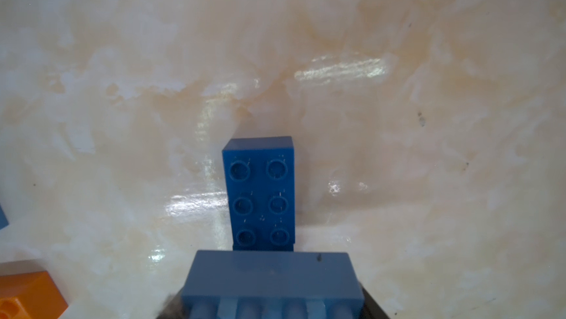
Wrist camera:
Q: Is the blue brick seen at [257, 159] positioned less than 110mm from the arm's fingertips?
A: yep
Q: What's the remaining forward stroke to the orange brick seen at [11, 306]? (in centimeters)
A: 2.0cm
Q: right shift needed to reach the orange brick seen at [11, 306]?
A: nope
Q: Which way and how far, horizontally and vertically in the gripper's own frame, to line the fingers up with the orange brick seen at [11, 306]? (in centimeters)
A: left by 15.5cm, down by 3.9cm
